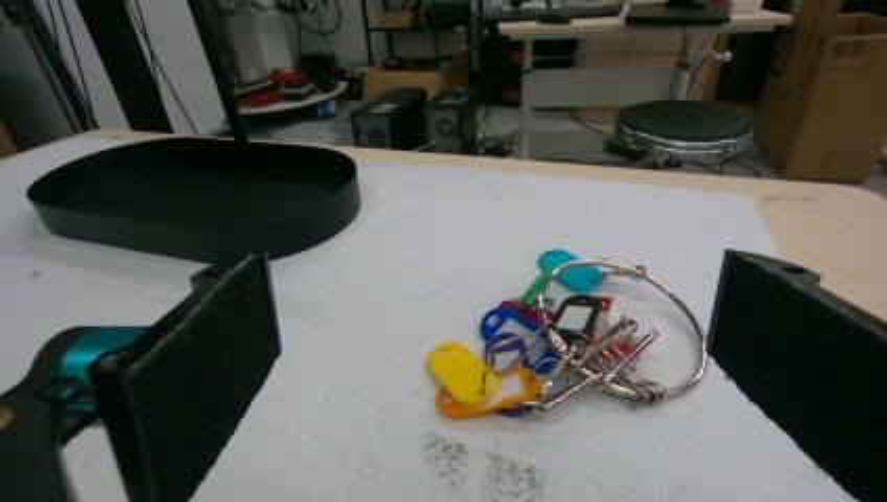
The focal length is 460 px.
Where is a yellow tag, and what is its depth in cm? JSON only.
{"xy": [457, 369], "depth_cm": 21.9}
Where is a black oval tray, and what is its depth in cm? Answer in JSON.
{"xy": [201, 199], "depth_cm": 40.9}
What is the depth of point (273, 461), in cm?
19.1
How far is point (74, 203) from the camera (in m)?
0.418
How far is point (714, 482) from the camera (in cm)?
17.4
